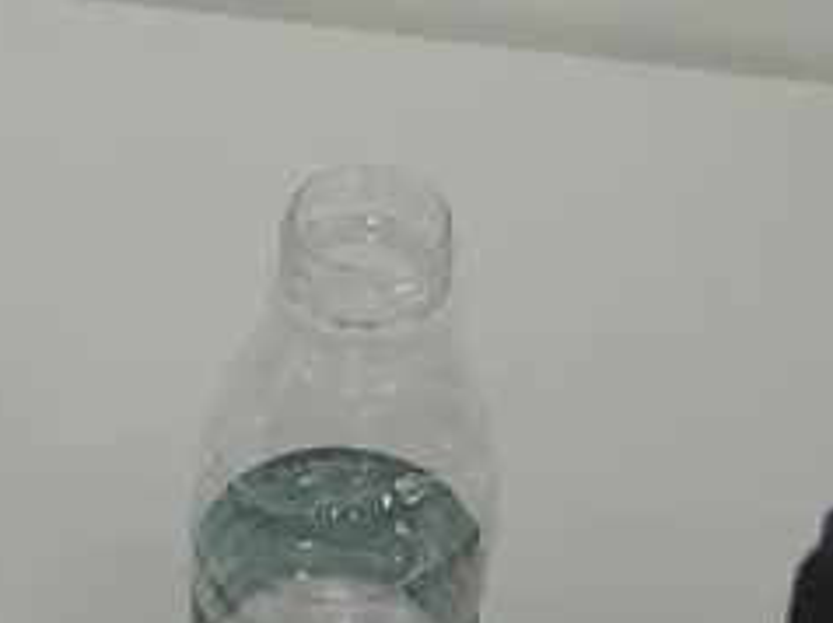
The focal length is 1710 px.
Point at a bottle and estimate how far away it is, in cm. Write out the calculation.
Pixel: (341, 533)
Edges: (194, 502), (495, 502)
Apparent size = 495 - 194 = 301 px
Real size ≈ 5.8 cm
Distance = focal length * real size / apparent size = 1710 * 5.8 / 301 = 33.0 cm
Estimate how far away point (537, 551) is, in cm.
45.3
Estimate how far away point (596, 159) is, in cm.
59.1
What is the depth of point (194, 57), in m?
0.620
